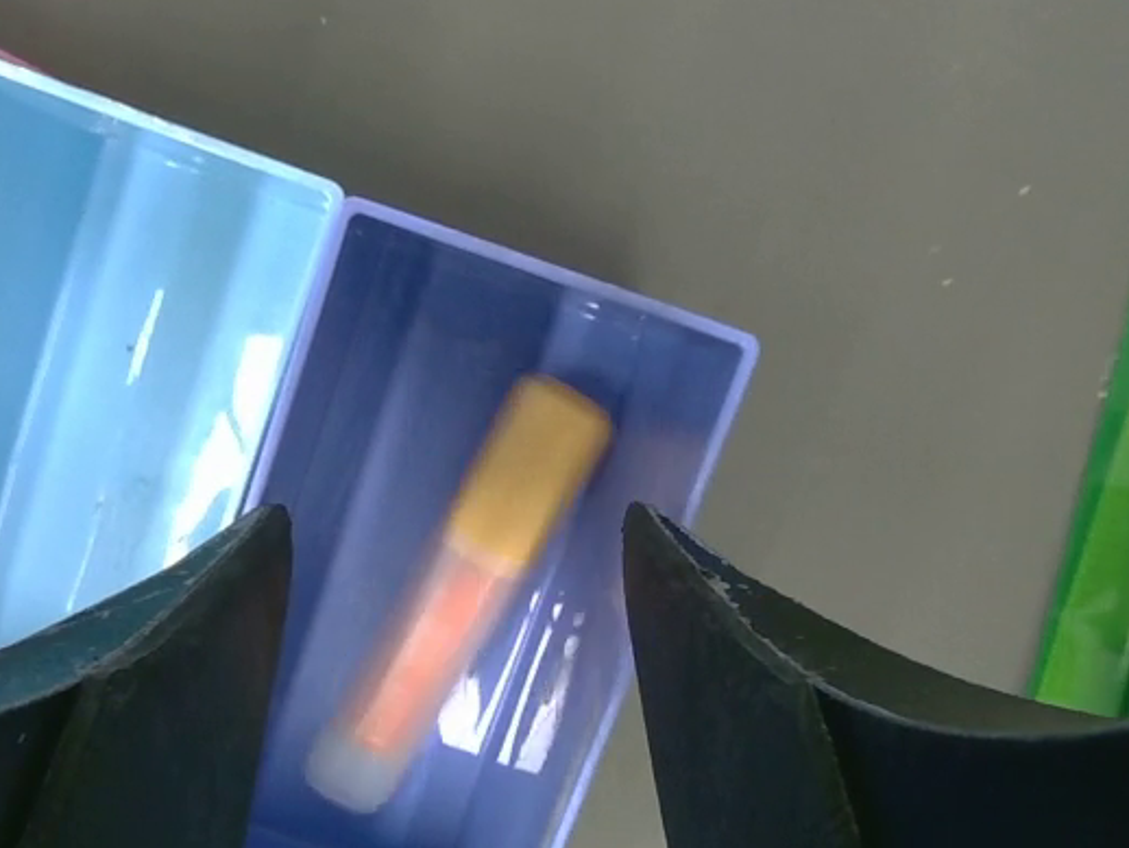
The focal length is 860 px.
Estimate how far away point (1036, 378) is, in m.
0.217
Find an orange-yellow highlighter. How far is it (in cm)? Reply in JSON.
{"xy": [467, 602], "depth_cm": 20.8}
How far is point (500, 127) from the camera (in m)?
0.210
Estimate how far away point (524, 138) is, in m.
0.210
